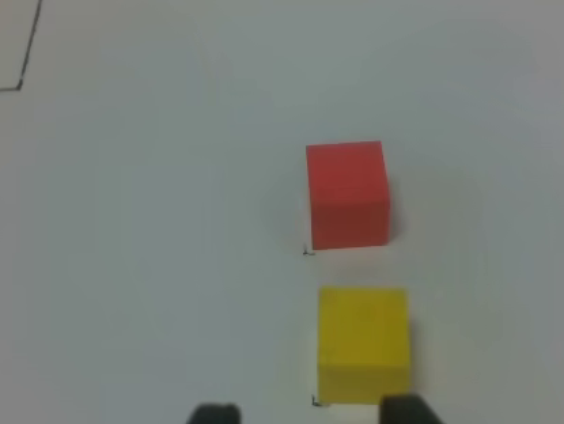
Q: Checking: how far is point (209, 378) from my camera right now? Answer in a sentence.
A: Relative to the camera, point (209, 378) sits at a depth of 0.390 meters.
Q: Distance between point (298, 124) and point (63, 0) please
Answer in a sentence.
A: Measured in 3D, the distance from point (298, 124) to point (63, 0) is 0.213 meters.
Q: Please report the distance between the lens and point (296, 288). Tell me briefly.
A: The image puts point (296, 288) at a depth of 0.422 meters.
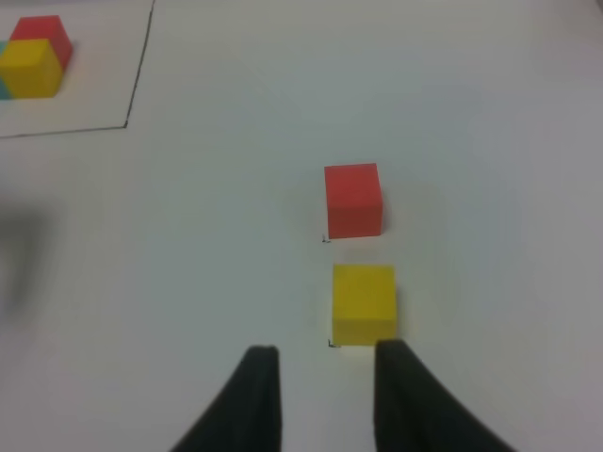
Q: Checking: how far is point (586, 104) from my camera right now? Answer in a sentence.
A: Relative to the camera, point (586, 104) sits at a depth of 0.511 meters.
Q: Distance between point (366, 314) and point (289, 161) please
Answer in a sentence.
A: Measured in 3D, the distance from point (366, 314) to point (289, 161) is 0.184 meters.
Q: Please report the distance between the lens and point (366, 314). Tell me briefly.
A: The image puts point (366, 314) at a depth of 0.355 meters.
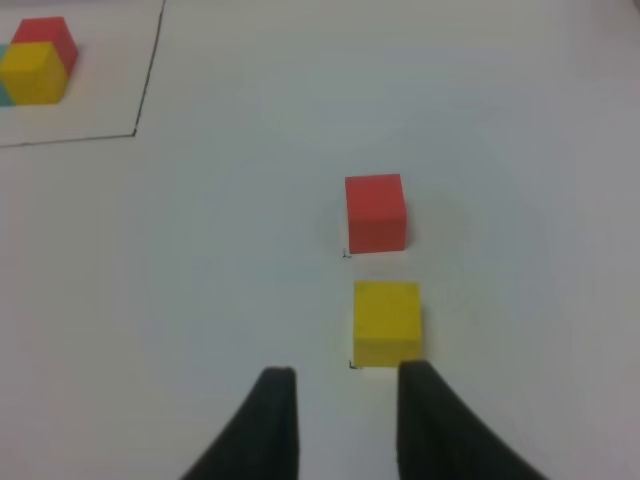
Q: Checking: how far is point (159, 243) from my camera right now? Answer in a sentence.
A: Relative to the camera, point (159, 243) sits at a depth of 0.455 meters.
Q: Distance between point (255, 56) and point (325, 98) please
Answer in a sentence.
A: Measured in 3D, the distance from point (255, 56) to point (325, 98) is 0.097 meters.
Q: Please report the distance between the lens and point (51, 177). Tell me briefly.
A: The image puts point (51, 177) at a depth of 0.506 meters.
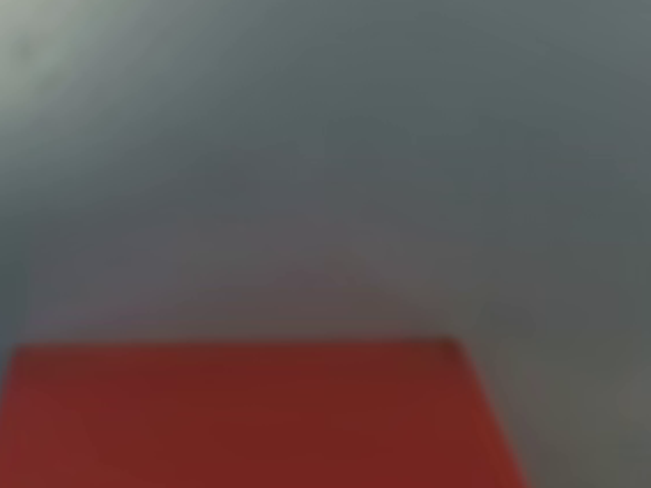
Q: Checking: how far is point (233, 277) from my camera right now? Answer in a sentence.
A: Relative to the camera, point (233, 277) sits at a depth of 0.128 meters.
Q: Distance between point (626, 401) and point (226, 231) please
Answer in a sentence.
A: Measured in 3D, the distance from point (626, 401) to point (226, 231) is 0.041 meters.
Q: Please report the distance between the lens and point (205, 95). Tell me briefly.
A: The image puts point (205, 95) at a depth of 0.122 meters.
